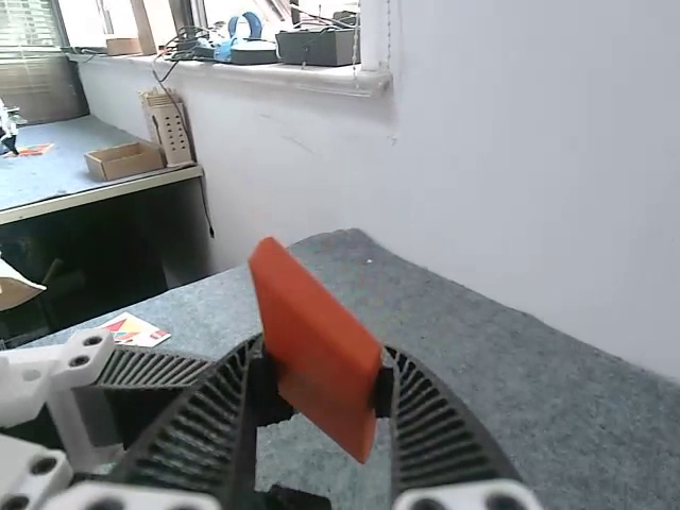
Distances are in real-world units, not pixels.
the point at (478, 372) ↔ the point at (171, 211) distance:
1544 millimeters
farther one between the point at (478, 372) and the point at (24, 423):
The point at (478, 372)
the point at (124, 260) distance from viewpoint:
1672 millimeters
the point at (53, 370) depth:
131 millimeters
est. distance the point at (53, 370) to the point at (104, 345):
15 millimeters
